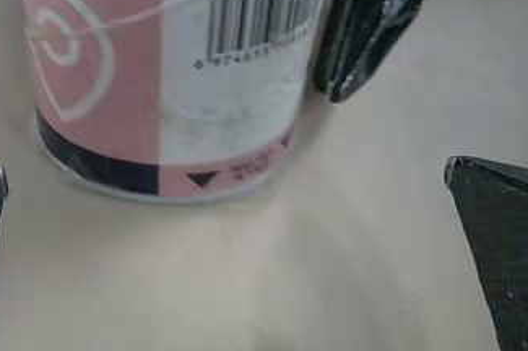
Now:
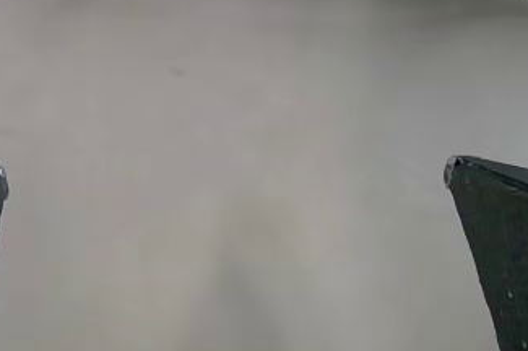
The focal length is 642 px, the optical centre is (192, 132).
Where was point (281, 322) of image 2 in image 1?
[331, 166]
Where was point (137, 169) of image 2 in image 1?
hidden
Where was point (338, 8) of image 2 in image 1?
out of view
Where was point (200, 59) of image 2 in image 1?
out of view
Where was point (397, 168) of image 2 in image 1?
[456, 40]
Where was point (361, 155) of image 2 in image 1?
[420, 27]
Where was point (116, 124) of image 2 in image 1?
out of view
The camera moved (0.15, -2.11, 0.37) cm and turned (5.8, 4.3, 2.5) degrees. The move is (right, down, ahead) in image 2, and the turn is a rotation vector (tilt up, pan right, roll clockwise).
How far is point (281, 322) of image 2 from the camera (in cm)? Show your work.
Same point in image 1: (331, 166)
Lens distortion: small
With the camera's turn undone = (331, 166) rotated by (-5.8, -4.3, -2.5) degrees = (285, 226)
Disparity in y = 226 - 322 = -96 px
Pixels from centre = 226 - 132 = 94 px
Depth = (focal length × move down - pixels from centre × move ahead) / disparity = (642 × (-2.11) - 94 × 0.37) / (-96) = (-1354.62 - 34.78) / (-96) = -1389.4 / (-96) = 14.5 cm
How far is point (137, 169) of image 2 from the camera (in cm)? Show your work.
Same point in image 1: hidden, so can't triangulate
Depth by eye ≈ 18.5 cm
